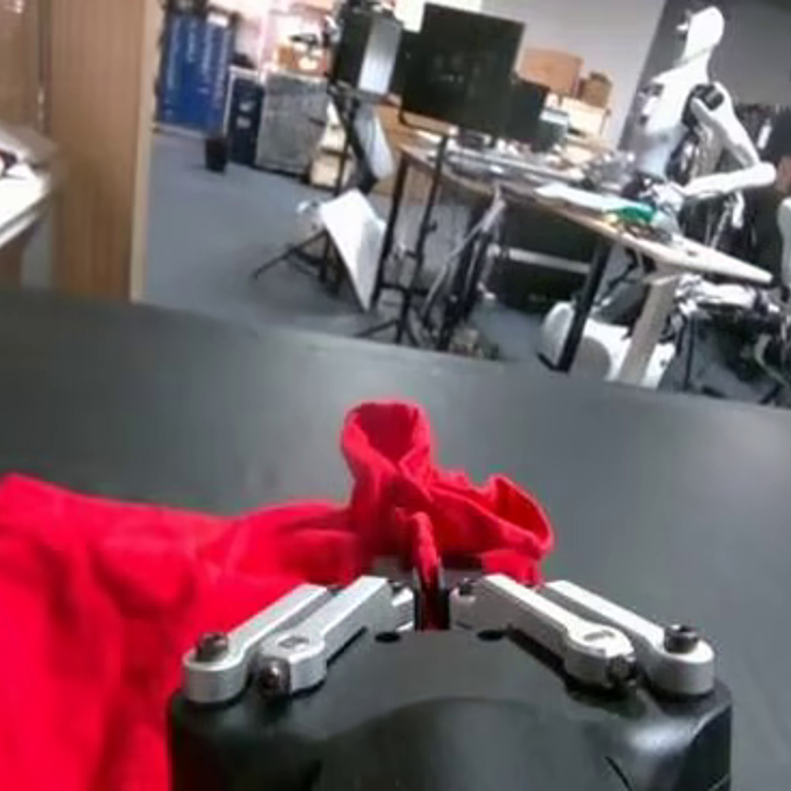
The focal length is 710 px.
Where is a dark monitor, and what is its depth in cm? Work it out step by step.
Position in the image: (461, 72)
Opposite edges: (413, 59), (509, 79)
Apparent size = sqrt((509 - 413)^2 + (79 - 59)^2) = 98 px
Physical size: about 31.1 cm
Depth = focal length * physical size / apparent size = 710 * 31.1 / 98 = 225.3 cm
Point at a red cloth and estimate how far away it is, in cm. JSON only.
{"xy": [91, 583], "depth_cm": 28.1}
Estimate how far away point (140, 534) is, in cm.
31.1
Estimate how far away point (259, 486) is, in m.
0.41
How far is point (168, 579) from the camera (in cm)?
28.4
